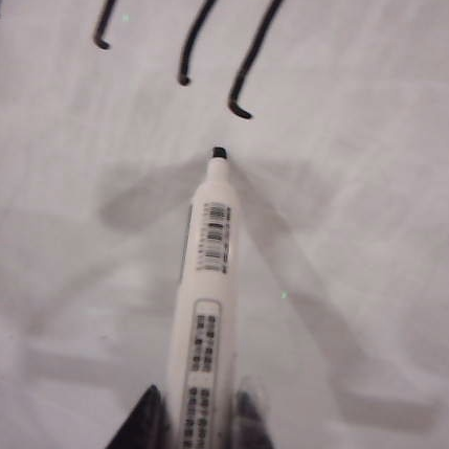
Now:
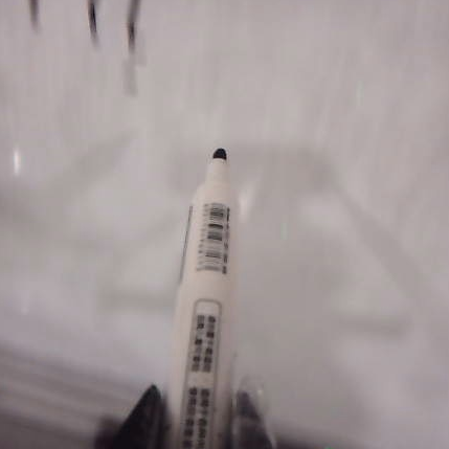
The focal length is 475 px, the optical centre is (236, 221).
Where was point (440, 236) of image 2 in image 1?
out of view
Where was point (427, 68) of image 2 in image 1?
out of view
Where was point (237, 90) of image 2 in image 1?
[364, 186]
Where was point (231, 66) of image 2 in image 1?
[366, 154]
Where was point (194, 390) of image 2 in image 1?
on the gripper
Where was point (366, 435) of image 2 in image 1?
out of view
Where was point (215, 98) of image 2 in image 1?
[329, 191]
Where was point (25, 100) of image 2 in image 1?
[55, 151]
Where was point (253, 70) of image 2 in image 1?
[396, 164]
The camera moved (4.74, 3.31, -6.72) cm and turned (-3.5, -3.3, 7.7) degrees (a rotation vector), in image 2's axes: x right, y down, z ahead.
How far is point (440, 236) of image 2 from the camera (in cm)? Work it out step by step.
In image 1: out of view, so can't triangulate
Depth by eye ~ 24.1 cm
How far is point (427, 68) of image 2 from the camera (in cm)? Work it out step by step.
In image 1: out of view, so can't triangulate
Depth by eye ~ 19.9 cm
